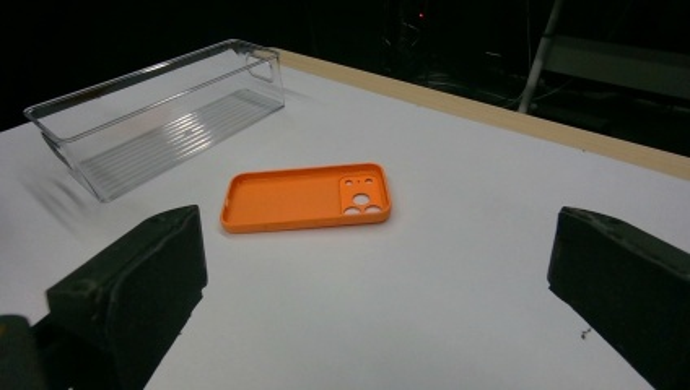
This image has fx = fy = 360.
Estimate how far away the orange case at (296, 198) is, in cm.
34.2
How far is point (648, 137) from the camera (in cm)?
153.8
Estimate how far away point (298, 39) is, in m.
1.630
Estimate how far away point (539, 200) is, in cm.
32.9
